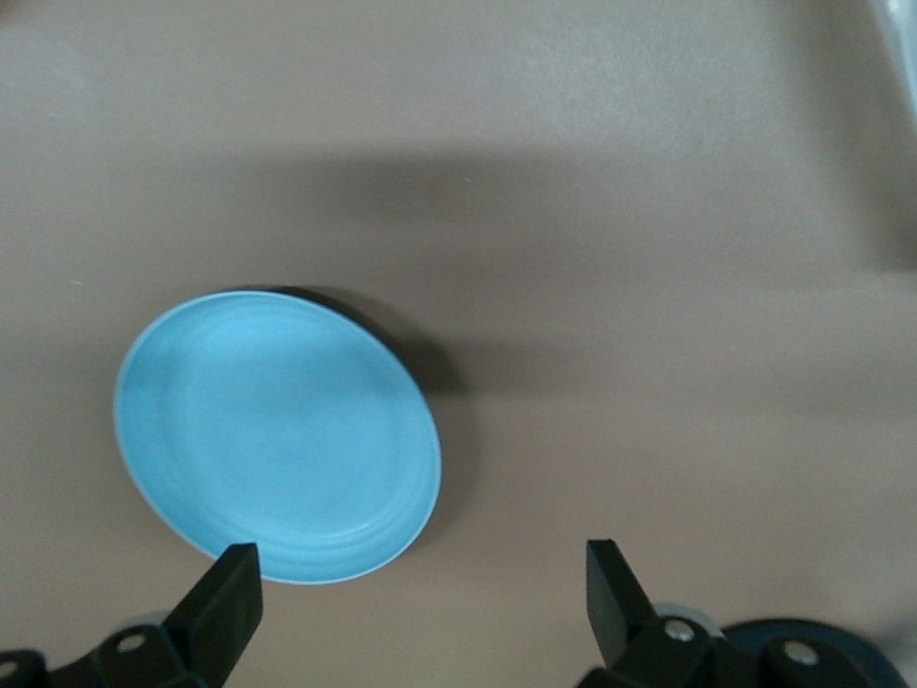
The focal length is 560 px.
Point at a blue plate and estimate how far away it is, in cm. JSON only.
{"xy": [272, 429], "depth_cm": 35.1}
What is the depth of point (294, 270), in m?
0.314
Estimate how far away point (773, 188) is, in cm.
26.8
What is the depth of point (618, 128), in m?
0.267
